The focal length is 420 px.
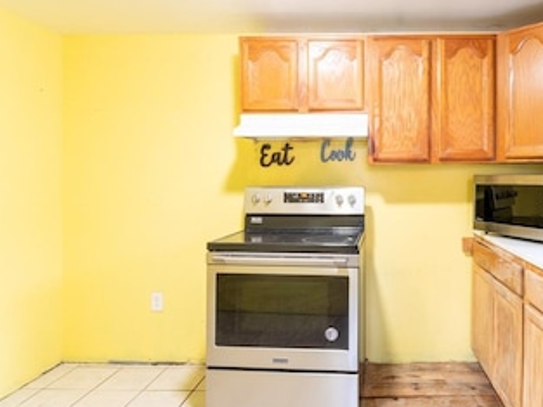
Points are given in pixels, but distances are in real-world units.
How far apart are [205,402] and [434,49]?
2.33 metres

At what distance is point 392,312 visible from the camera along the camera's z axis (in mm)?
2731

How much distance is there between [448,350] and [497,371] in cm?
61

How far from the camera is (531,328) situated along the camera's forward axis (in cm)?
162

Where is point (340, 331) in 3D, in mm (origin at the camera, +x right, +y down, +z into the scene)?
(362, 620, 2075)

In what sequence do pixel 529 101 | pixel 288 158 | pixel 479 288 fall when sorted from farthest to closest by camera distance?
pixel 288 158 > pixel 479 288 > pixel 529 101

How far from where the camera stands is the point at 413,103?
7.68 feet

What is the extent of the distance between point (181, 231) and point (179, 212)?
0.13 meters

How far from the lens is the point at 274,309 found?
218 centimetres

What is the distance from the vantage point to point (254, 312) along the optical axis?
2.21 m

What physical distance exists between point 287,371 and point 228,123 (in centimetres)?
159

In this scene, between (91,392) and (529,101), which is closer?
(529,101)

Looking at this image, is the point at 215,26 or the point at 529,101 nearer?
the point at 529,101

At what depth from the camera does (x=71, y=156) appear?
3.21m

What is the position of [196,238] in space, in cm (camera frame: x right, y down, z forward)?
(-44, 22, 302)

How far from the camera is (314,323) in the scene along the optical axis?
6.95ft

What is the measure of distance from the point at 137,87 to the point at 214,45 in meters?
0.58

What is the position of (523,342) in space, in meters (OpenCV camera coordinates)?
(1.11, 0.62, 1.70)

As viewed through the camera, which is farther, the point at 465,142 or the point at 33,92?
the point at 33,92

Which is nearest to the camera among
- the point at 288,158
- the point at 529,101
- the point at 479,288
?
the point at 529,101

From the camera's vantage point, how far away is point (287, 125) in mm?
2464

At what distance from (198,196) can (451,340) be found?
1932 millimetres

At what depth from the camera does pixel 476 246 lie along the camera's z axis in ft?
7.89
